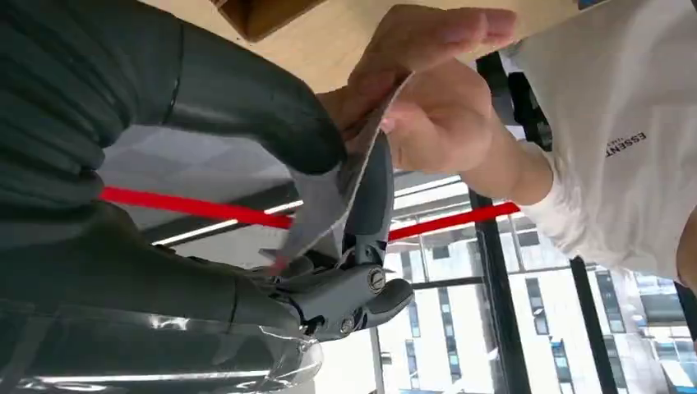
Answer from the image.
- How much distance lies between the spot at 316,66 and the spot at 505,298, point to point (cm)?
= 278.4
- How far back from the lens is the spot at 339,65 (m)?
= 0.533
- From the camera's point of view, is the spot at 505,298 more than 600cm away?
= No
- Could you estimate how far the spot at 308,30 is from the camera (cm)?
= 45.5
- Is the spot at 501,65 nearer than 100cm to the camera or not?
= Yes
